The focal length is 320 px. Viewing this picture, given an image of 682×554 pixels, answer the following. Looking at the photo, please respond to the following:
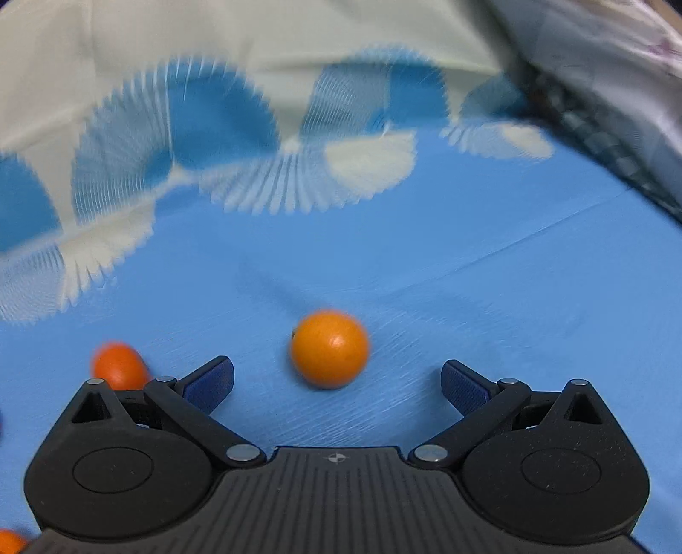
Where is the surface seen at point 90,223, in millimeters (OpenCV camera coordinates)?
(-296, -75, 290)

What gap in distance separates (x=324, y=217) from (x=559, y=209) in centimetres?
24.7

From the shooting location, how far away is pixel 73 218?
0.277 m

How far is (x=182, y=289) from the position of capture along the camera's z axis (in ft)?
0.703

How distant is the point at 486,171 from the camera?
1.073 ft

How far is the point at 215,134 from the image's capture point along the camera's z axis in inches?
12.58

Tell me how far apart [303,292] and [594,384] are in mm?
196

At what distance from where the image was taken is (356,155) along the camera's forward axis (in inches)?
13.75

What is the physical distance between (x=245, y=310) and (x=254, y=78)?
0.915 feet

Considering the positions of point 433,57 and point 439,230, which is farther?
point 433,57

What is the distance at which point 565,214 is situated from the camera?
0.266 meters

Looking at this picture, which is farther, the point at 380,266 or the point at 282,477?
the point at 380,266

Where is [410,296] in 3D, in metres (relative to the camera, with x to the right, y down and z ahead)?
(0.046, 0.007, 0.199)

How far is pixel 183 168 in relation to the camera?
32.4 cm

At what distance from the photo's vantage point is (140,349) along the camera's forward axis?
176 mm

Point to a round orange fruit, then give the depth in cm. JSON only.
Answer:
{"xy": [329, 350], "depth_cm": 14.3}

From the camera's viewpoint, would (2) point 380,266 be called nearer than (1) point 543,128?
Yes

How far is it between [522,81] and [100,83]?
0.700 meters
